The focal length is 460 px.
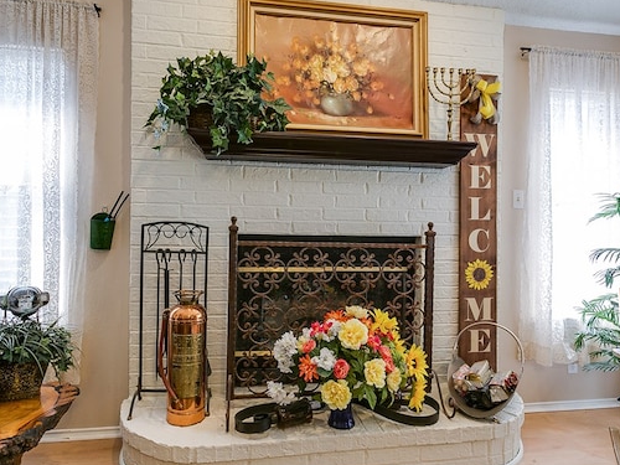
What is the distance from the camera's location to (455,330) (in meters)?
2.79

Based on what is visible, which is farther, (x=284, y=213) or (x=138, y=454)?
(x=284, y=213)

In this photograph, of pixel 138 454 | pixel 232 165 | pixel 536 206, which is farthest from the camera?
pixel 536 206

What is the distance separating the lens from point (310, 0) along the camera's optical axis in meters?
2.60

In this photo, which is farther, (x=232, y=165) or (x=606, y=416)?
(x=606, y=416)

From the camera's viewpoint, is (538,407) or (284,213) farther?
(538,407)

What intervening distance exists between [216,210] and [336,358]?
105cm

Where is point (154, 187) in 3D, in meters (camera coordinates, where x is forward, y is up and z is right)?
(2.45, 0.24, -0.84)

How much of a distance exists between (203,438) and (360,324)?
0.84m

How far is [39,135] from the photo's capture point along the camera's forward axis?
2.41 metres

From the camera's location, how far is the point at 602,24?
3.09m

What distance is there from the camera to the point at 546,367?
311 cm

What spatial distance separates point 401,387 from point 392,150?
47.3 inches

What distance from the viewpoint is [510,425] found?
7.54 feet

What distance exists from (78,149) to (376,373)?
194 cm

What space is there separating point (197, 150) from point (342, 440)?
1.63m

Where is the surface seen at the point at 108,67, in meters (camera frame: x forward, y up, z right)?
(2.55, 0.93, -1.14)

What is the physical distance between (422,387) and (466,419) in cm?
31

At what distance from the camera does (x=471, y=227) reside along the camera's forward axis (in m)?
2.80

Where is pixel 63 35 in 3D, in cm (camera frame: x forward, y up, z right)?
(244, 107, -133)

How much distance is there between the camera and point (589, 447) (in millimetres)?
2564

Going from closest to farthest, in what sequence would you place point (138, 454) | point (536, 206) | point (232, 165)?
point (138, 454) < point (232, 165) < point (536, 206)

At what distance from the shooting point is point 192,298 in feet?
7.02
